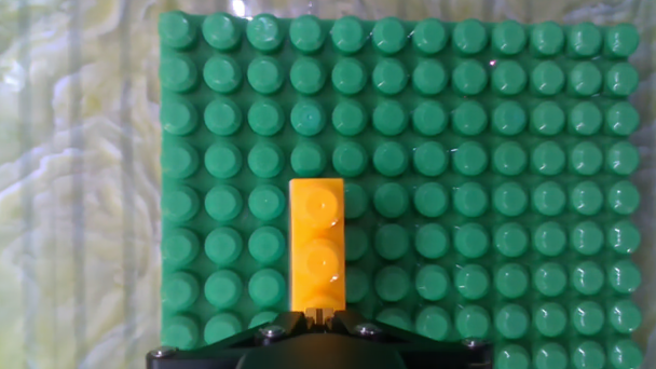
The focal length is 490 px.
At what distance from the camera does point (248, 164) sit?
14.39 inches

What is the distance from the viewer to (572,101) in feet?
1.281

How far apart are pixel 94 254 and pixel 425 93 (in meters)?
0.298

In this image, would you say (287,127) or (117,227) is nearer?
(287,127)

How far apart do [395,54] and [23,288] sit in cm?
35.3

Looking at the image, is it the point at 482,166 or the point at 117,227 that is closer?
the point at 482,166

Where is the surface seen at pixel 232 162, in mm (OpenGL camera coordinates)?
(-70, 16, -357)

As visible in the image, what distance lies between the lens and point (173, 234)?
13.98 inches

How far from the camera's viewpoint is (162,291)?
14.00 inches

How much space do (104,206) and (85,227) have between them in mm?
22

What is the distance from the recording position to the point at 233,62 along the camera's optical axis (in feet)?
1.177

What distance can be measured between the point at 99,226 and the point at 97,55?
14.2 centimetres

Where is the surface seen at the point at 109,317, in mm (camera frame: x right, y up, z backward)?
(-181, -110, -406)

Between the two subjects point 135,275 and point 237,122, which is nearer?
point 237,122

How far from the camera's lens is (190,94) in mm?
362

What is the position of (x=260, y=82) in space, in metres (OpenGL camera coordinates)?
(-0.050, 0.075, -0.360)

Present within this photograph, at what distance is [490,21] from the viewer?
44.4 cm

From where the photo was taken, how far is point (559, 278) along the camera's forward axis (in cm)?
38.0

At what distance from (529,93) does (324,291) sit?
0.237 m

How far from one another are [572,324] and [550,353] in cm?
3.0

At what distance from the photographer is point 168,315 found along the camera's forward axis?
0.358 meters
